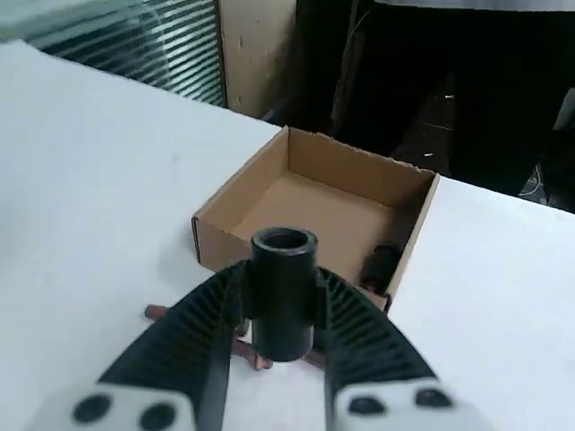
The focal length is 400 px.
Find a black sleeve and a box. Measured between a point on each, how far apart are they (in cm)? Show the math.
Black sleeve: pixel (283, 287), depth ~ 12.3 cm
Box: pixel (234, 224), depth ~ 35.7 cm
Gap in the image plane ~ 5.2 cm
Depth gap = 35.7 - 12.3 = 23.4 cm
Total distance = sqrt(gap in the image plane**2 + depth gap**2) = sqrt(5.2**2 + 23.4**2) = 24.0 cm
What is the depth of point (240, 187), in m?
0.343
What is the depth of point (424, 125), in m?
1.139
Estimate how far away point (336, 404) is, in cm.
7.5
